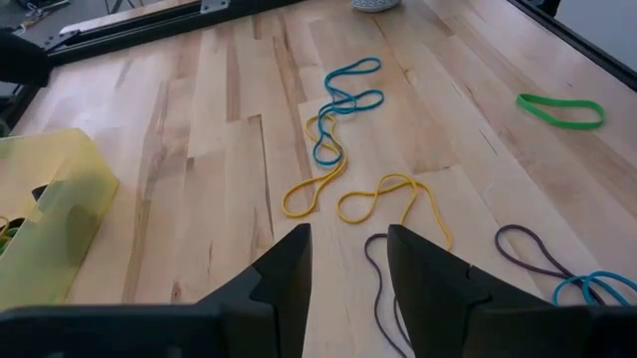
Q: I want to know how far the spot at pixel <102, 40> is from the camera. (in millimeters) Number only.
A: 554
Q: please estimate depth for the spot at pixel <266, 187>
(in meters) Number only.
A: 0.309
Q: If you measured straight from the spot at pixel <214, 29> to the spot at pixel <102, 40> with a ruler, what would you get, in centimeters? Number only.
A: 20.1
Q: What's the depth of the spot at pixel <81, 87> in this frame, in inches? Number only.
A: 19.6
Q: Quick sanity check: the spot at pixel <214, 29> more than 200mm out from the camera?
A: yep
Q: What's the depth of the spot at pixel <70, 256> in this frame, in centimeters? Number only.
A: 27.9
